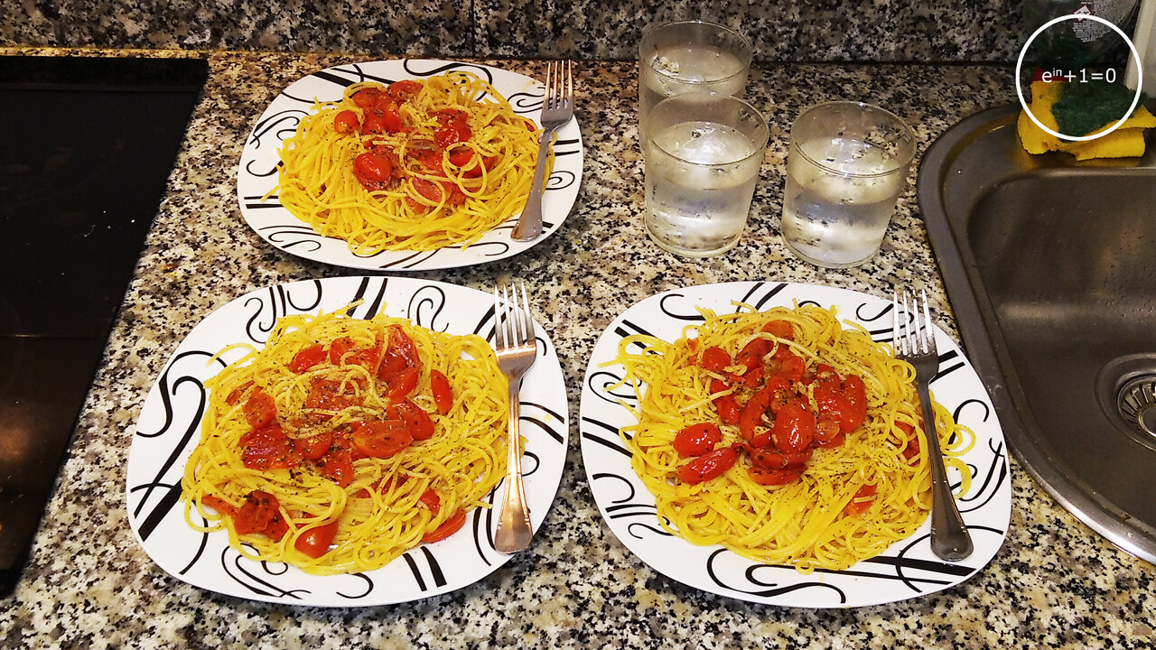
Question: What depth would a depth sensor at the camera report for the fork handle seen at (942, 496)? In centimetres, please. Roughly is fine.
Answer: It's about 68 cm away.

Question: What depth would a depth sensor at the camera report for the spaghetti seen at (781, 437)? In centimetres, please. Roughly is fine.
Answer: It's about 69 cm away.

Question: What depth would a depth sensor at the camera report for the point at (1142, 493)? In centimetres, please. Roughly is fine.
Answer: It's about 83 cm away.

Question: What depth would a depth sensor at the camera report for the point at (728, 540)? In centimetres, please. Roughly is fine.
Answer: It's about 67 cm away.

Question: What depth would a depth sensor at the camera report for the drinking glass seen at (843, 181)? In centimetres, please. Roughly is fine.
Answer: It's about 80 cm away.

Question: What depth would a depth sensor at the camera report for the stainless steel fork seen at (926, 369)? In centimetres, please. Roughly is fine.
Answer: It's about 75 cm away.

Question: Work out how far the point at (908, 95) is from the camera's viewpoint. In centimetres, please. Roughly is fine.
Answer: It's 100 cm away.

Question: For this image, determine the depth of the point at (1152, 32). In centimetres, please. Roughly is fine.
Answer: The point at (1152, 32) sits about 93 cm away.

